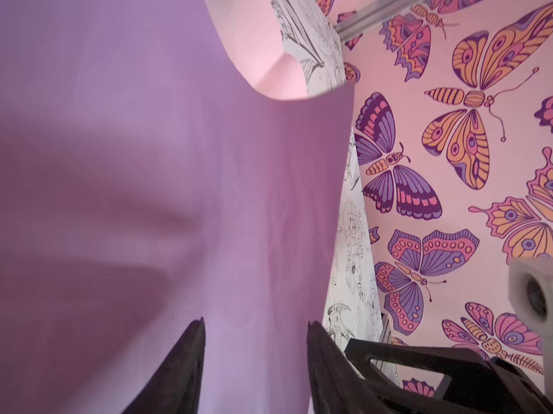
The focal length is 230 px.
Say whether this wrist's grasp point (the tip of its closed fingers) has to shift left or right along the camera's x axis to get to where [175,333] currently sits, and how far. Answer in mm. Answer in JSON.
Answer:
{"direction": "left", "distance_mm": 54}

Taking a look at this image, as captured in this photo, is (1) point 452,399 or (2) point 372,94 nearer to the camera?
(1) point 452,399

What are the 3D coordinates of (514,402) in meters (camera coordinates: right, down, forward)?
(0.125, 0.097, 0.139)

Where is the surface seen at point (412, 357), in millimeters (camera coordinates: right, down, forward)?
(89, 94, 167)

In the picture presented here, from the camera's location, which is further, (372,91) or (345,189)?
(372,91)

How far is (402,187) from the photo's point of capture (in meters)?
0.625

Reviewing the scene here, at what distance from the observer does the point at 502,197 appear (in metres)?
0.537

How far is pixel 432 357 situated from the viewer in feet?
0.539

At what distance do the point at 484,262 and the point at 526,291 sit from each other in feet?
1.762

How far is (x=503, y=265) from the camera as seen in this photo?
0.550m

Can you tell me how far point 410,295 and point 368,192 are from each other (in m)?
0.272

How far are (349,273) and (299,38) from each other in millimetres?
393

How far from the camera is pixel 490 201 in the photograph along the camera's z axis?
546 mm

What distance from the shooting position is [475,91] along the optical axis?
536 millimetres

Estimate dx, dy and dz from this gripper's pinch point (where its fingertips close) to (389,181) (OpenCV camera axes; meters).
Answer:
(0.300, -0.111, 0.545)

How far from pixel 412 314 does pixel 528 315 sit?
0.593m

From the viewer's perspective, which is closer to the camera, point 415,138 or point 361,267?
point 361,267

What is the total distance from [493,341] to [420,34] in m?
0.673

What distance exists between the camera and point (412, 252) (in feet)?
2.079

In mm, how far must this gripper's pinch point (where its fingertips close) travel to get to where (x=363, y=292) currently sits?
481

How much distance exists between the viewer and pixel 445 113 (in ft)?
1.852

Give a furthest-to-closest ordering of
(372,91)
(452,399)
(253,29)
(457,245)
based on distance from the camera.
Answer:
(372,91), (457,245), (253,29), (452,399)

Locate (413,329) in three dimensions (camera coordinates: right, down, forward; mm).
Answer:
(355, 302, 658)

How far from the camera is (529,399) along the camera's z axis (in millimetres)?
145

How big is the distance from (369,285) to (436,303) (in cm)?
19.5

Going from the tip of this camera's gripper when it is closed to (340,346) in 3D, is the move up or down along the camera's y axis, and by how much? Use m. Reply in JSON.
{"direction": "down", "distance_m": 0.155}

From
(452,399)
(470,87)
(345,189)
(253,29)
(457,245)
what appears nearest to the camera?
(452,399)
